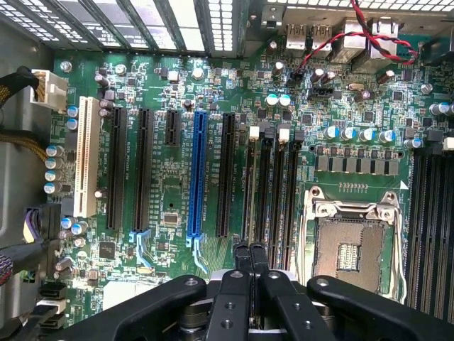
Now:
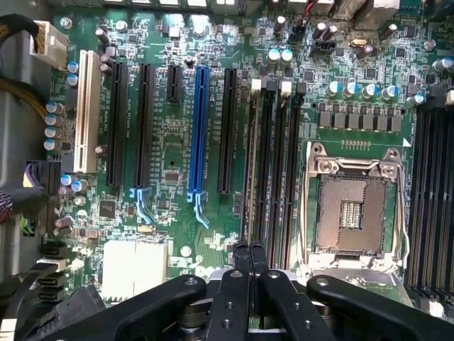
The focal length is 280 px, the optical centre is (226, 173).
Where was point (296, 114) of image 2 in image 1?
[294, 158]
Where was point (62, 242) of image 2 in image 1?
[62, 283]
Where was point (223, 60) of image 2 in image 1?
[221, 103]
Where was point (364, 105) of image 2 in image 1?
[362, 148]
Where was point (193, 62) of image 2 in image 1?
[191, 105]
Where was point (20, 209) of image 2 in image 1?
[21, 268]
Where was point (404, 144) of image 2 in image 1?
[401, 187]
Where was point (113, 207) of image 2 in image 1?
[112, 249]
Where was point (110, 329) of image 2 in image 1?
on the gripper
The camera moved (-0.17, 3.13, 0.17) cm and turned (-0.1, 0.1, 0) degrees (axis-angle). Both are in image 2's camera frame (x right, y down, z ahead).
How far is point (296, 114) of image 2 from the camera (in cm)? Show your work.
In image 1: (294, 158)
Lens distortion: small
Corrected for the turn = (294, 158) rotated by (0.1, -0.1, 0) degrees = (293, 158)
Shift in y = 158 - 114 = 44 px
Pixels from centre = 158 - 173 = -15 px
Depth = (focal length * move down - pixels from centre * move ahead) / shift = (280 * 3.13 - (-15) * 0.17) / 44 = (876.4 - (-2.55)) / 44 = 878.95 / 44 = 20.0 cm
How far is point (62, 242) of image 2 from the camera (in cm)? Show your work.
In image 1: (62, 283)
Lens distortion: small
Corrected for the turn = (62, 283) rotated by (0.1, -0.1, 0) degrees = (61, 283)
Shift in y = 283 - 242 = 41 px
Pixels from centre = 283 - 173 = 110 px
Depth = (focal length * move down - pixels from centre * move ahead) / shift = (280 * 3.13 - 110 * 0.17) / 41 = (876.4 - 18.7) / 41 = 857.7 / 41 = 20.9 cm
